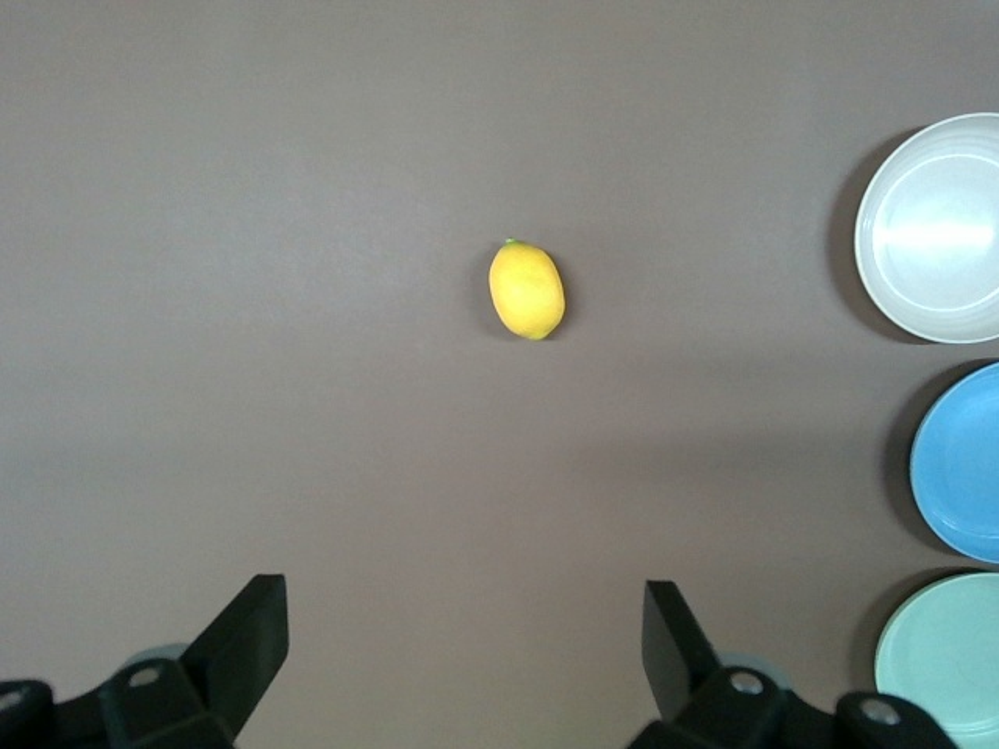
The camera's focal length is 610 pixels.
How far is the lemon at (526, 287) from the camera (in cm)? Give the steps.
Real size ≈ 9.2 cm
Edges: (514, 239), (539, 339)
Size in pixels = √((539 − 514)² + (339 − 239)²) = 103 px
Distance = focal length × real size ÷ size in pixels = 610 × 9.2 ÷ 103 = 54.5 cm
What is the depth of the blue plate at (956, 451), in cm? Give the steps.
Real size ≈ 15.8 cm
Edges: (954, 386), (954, 548)
Size in pixels = 548 − 386 = 162 px
Distance = focal length × real size ÷ size in pixels = 610 × 15.8 ÷ 162 = 59.5 cm
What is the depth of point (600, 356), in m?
0.58
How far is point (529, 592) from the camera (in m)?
0.61
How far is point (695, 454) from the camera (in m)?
0.59
